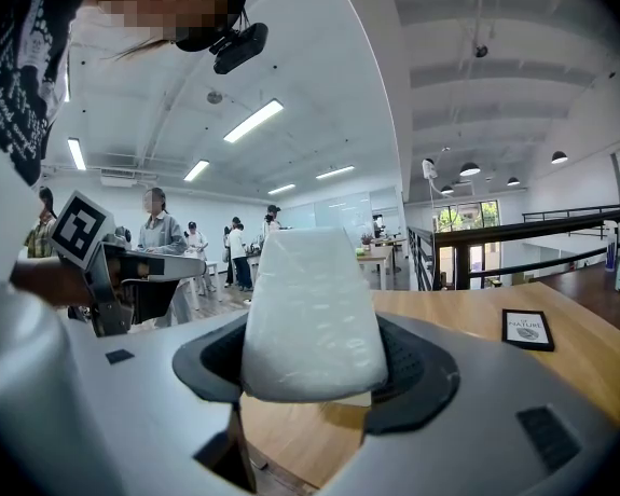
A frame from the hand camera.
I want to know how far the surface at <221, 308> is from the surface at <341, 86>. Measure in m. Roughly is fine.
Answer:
4.4 meters
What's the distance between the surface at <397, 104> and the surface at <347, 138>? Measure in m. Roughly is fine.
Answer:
3.3 meters
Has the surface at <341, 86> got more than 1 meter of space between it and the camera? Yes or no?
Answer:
yes
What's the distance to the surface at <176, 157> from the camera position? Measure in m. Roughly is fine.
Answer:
3.4 meters
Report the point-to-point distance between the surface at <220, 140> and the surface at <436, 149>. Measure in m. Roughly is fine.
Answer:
6.1 meters
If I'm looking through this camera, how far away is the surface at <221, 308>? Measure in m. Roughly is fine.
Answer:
2.5 meters
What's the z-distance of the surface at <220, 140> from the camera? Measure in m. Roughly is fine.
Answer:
3.2 meters
